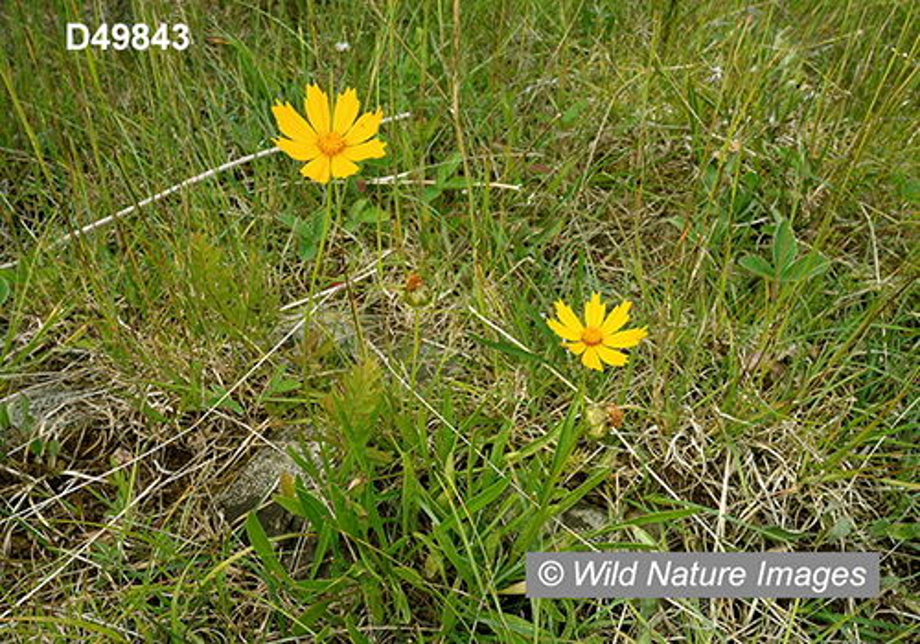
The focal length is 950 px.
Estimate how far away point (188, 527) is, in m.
0.603
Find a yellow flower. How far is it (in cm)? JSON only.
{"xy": [328, 135], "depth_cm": 52.5}
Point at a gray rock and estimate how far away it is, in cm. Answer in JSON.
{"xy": [265, 484], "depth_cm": 60.9}
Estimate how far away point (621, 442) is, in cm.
62.3
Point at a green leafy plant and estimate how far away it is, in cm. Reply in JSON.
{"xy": [786, 260], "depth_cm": 66.1}
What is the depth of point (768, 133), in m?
0.771
